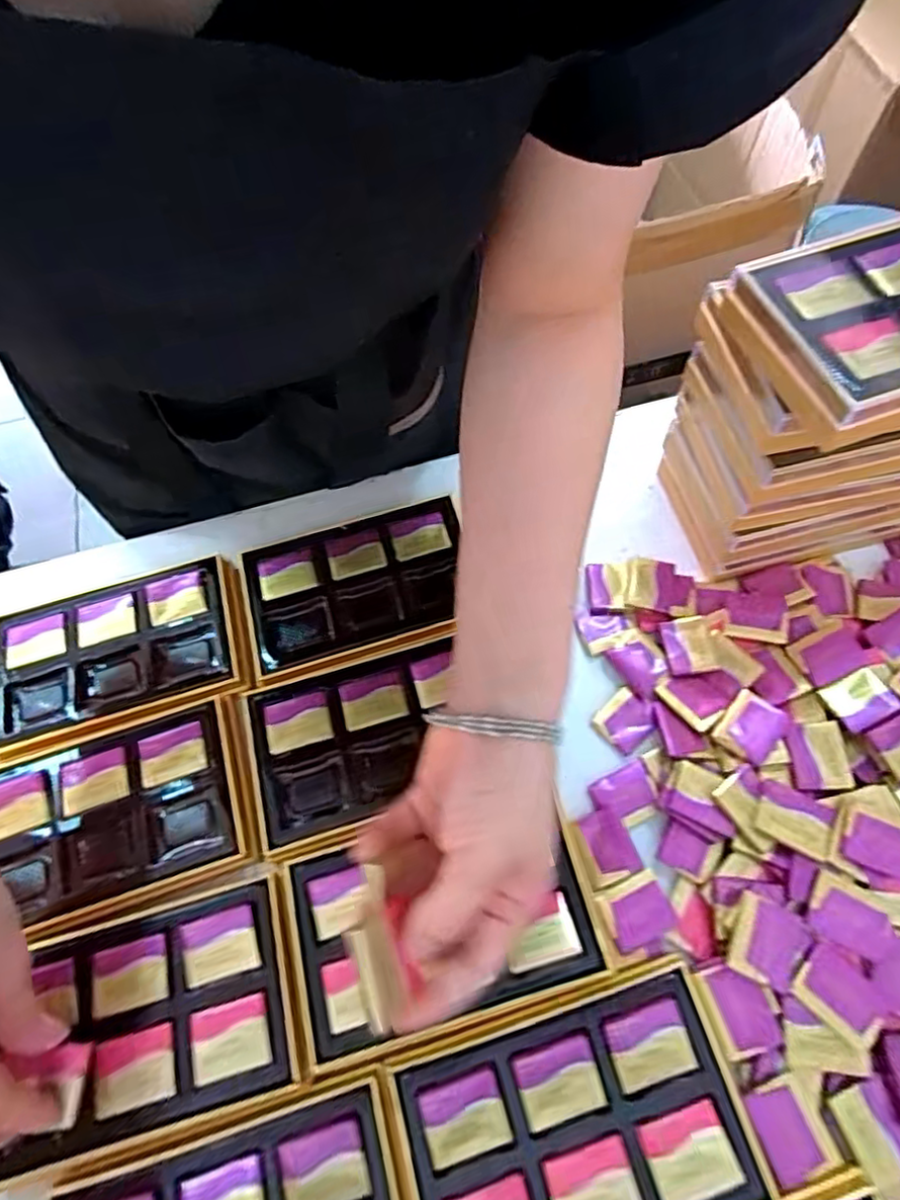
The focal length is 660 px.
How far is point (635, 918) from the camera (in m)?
0.38
